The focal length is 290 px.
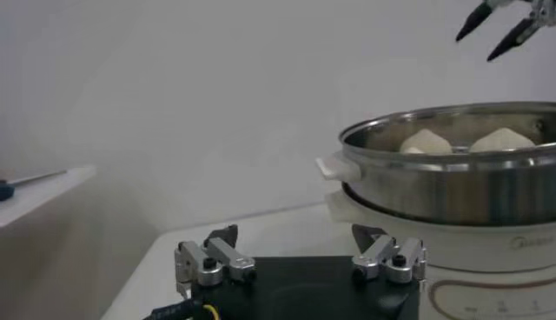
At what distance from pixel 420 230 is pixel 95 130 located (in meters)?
0.667

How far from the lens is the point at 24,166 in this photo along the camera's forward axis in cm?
63.7

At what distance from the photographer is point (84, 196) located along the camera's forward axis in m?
0.667

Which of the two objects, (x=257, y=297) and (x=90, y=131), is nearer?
(x=257, y=297)

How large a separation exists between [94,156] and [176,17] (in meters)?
0.358

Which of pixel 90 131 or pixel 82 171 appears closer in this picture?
pixel 82 171

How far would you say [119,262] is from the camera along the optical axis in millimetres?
718

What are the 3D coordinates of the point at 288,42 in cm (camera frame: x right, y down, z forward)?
(1.8, -26.2, 62.0)

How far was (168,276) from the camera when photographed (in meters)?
0.531

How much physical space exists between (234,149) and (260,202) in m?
0.146

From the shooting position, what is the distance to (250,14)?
0.600 m

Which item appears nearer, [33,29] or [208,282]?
[208,282]

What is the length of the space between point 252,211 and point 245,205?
0.024 meters

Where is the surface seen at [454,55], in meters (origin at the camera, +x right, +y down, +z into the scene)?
(0.402, -0.248, 0.654)

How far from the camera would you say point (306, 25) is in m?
0.615

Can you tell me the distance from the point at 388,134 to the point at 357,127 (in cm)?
6.5

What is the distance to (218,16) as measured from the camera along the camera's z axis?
59.5 centimetres

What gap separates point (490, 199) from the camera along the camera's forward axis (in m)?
0.256

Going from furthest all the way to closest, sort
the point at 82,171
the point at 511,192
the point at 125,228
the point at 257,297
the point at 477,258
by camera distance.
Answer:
the point at 125,228, the point at 82,171, the point at 477,258, the point at 511,192, the point at 257,297

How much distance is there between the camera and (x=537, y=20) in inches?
14.24

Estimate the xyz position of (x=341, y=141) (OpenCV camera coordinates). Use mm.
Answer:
(83, -29, 389)

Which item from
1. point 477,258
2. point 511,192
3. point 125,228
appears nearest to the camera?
point 511,192

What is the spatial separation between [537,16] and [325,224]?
468 millimetres
